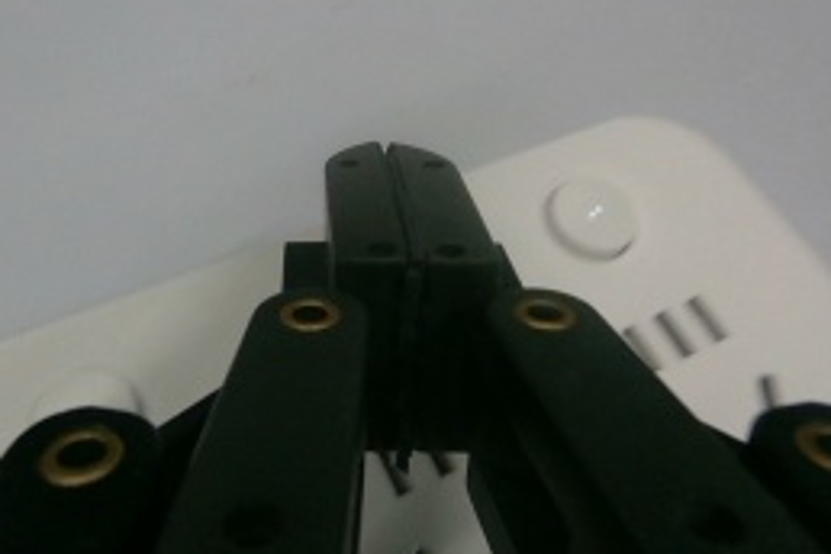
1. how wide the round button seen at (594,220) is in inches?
0.6
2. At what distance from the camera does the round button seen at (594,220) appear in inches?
4.6
